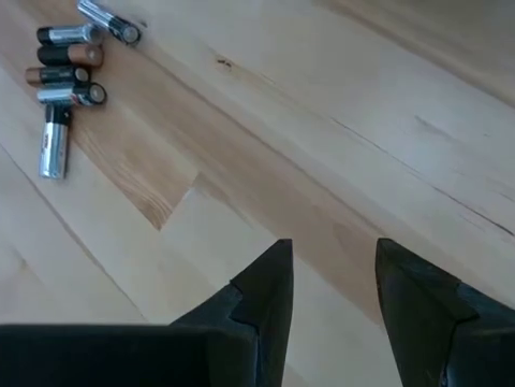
what's the side-to-side gap from the fingers to the AA battery at (63, 74)
Use centimeters. Format: JSON Positive means right.
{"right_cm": -16.8}
Tell me the distance from the camera to the AA battery at (63, 74). Use centimeters. Format: JSON
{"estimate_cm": 22.9}
gap between jaw tips and the black-and-copper battery at (77, 54) (centimeters)? Format: JSON
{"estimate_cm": 22.8}
Which direction, up or down in its own view, must the hand go to point right at the AA battery at (63, 74)? Format: JSON
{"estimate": "up"}
